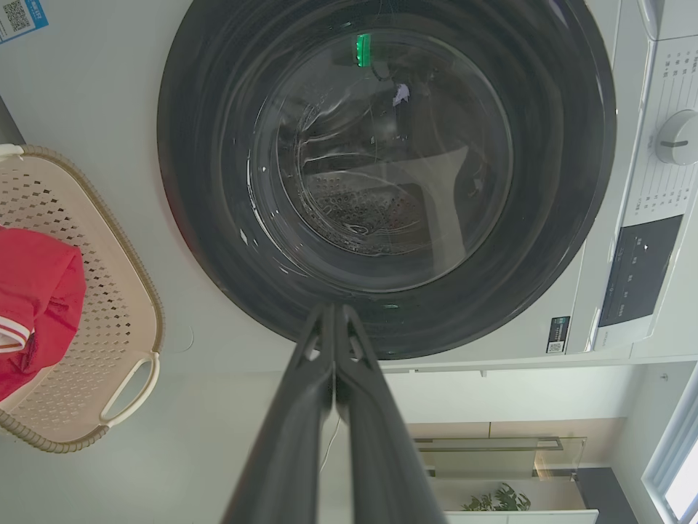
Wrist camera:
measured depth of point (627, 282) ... 38.6 centimeters
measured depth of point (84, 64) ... 34.6 centimeters
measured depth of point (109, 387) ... 38.3 centimeters
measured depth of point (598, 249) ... 36.6 centimeters
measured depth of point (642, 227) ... 35.1 centimeters
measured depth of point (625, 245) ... 36.3 centimeters
